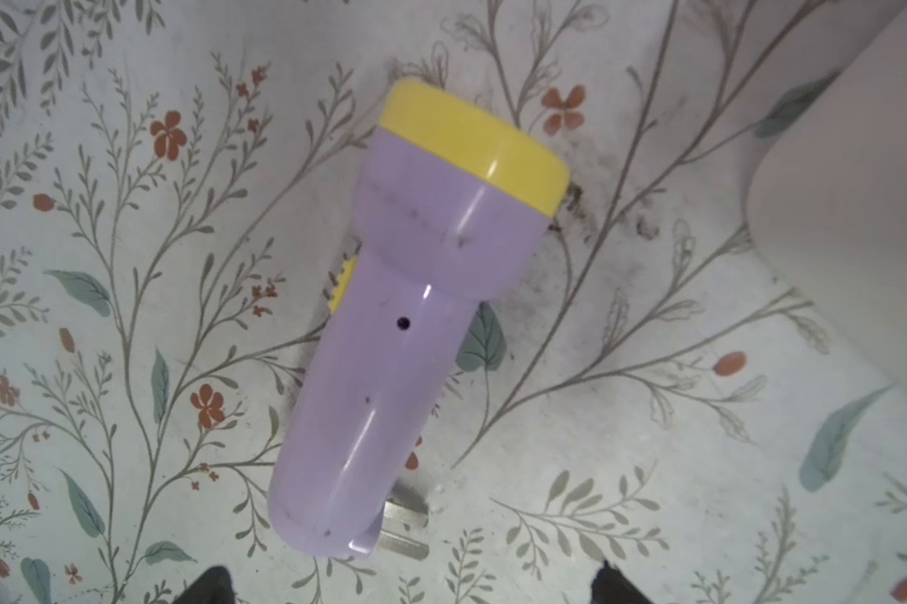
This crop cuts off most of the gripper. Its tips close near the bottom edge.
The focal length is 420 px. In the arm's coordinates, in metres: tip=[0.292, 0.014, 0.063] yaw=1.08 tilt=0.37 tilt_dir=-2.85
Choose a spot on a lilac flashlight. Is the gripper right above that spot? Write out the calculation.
Lilac flashlight: at (462, 185)
Where the gripper would land: (457, 480)
Offset right in the picture ≈ 0.007 m
Offset up in the picture ≈ 0.082 m
Picture right, in the arm's axes = (cos(yaw), sin(yaw)) = (cos(1.08), sin(1.08)) = (0.471, 0.882)
Picture up, in the arm's axes = (-sin(yaw), cos(yaw)) = (-0.882, 0.471)
Move = offset right · picture right + offset up · picture up = 0.007 · (0.471, 0.882) + 0.082 · (-0.882, 0.471) = (-0.069, 0.045) m
New position = tip + move = (0.292, 0.014) + (-0.069, 0.045) = (0.223, 0.059) m
Length of the move = √((-0.069)² + 0.045²) = 0.082 m
Lined up (within 0.02 m)? 0.082 ≥ 0.02, so no
